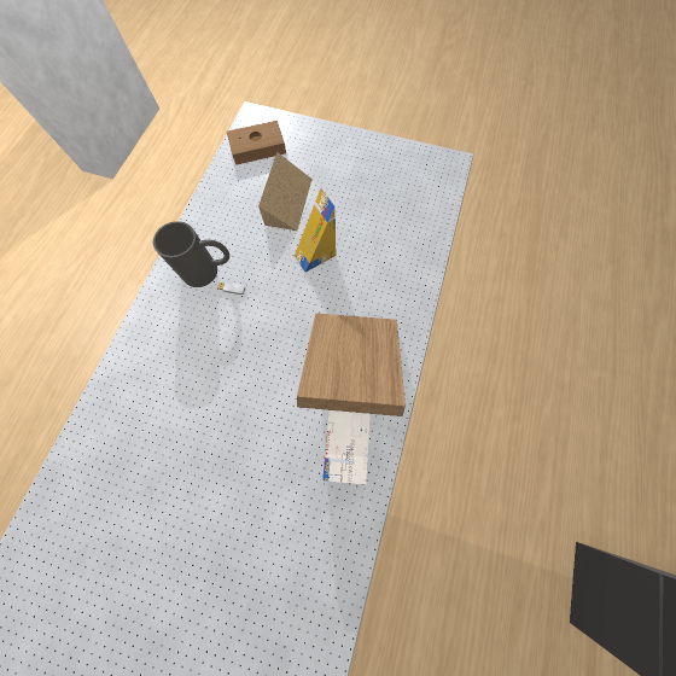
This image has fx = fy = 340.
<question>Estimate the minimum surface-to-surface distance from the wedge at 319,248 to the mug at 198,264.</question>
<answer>11.5 centimeters.</answer>
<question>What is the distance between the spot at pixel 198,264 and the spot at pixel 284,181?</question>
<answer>23.3 centimeters.</answer>
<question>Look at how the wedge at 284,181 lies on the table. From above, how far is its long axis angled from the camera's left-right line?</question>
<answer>78 degrees.</answer>
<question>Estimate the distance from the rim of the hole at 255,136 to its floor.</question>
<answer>1.1 centimeters.</answer>
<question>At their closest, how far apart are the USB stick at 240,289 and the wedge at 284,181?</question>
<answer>13.4 centimeters.</answer>
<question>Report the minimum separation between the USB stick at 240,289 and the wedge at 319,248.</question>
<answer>10.6 centimeters.</answer>
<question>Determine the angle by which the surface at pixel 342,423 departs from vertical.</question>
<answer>90 degrees.</answer>
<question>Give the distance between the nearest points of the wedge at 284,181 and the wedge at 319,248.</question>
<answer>4.5 centimeters.</answer>
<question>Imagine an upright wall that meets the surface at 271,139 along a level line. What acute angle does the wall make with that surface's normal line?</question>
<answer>1 degree.</answer>
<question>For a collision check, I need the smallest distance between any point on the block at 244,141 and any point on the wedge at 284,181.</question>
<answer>5.0 centimeters.</answer>
